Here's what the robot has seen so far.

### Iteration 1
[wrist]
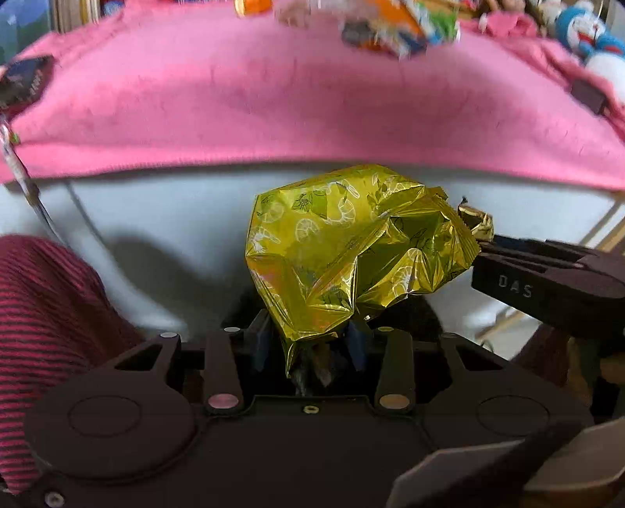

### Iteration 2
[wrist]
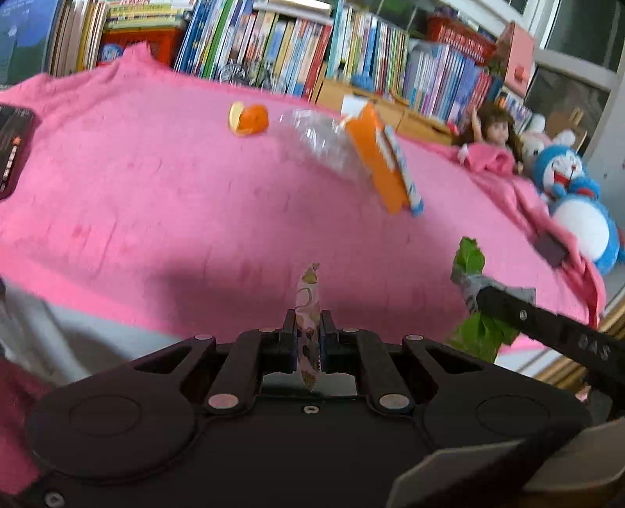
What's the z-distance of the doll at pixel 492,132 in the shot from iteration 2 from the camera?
Approximately 63.3cm.

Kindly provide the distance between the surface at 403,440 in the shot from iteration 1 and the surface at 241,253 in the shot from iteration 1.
I get 38.7cm.

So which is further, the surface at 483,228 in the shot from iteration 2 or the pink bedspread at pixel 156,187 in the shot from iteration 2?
The surface at 483,228 in the shot from iteration 2 is further.

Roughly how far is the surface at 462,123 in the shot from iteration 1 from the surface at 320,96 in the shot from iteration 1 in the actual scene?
Straight line: 12.0cm.

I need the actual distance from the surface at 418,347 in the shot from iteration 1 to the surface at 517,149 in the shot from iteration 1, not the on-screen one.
My estimate is 24.3cm.

